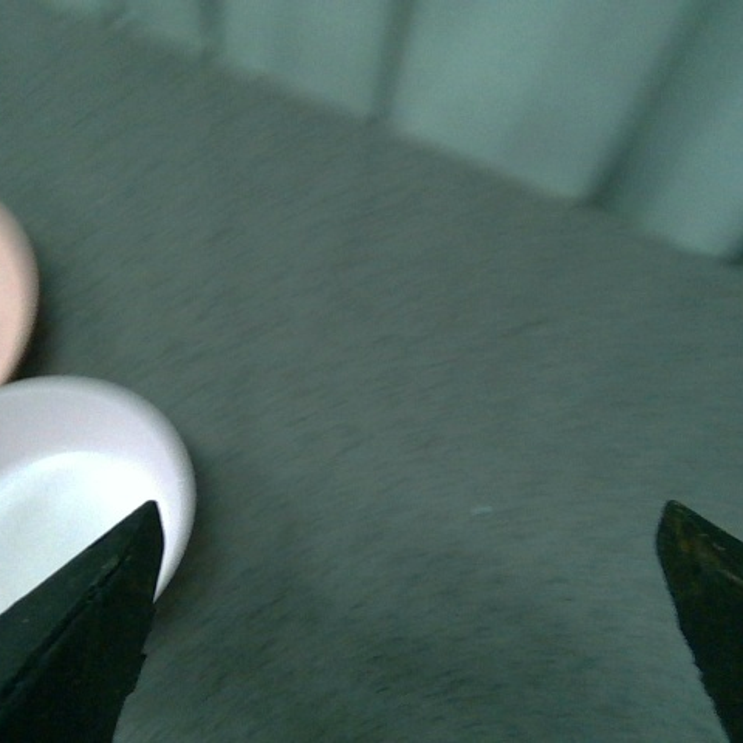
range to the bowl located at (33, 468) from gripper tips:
0.244m.
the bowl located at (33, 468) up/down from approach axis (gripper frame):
0.110m down.
